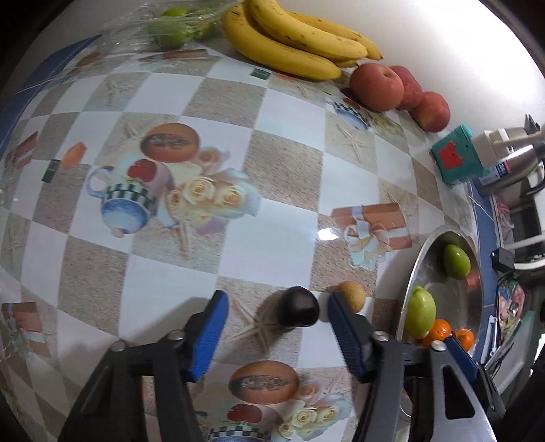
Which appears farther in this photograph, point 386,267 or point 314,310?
point 386,267

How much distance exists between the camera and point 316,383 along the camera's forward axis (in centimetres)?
13.7

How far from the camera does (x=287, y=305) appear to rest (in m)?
0.121

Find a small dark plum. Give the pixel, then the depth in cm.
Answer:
[297, 308], 12.2 cm

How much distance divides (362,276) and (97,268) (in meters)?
0.209

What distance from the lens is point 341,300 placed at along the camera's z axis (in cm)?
10.8

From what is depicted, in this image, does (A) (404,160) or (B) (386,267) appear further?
(A) (404,160)

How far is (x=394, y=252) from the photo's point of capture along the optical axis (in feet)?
0.593

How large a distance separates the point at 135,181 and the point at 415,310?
0.248m

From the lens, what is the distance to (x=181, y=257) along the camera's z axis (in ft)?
0.425

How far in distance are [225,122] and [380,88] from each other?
18.8 centimetres

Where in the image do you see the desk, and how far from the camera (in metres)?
(289,119), 0.173 metres

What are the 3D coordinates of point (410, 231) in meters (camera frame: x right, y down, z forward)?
(0.145, -0.009, 0.193)

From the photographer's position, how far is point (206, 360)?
0.238ft

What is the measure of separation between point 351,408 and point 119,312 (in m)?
0.211

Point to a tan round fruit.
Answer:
(351, 295)

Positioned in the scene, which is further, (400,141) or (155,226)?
(400,141)

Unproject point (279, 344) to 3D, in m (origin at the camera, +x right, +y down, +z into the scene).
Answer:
(0.003, 0.075, 0.136)

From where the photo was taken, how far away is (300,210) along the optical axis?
0.160 m

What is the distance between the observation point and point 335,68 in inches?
7.18
